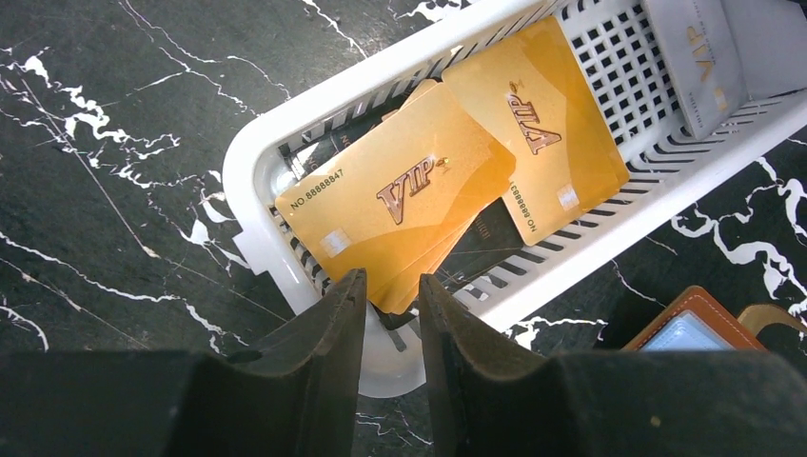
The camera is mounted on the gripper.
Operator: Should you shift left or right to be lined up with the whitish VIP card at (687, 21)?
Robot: Right
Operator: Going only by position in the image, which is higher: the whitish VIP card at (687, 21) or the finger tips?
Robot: The whitish VIP card at (687, 21)
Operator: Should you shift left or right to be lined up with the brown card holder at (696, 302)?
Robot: Right
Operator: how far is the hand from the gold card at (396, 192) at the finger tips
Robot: 0.039 m
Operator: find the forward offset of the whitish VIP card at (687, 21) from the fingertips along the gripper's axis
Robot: 0.124 m
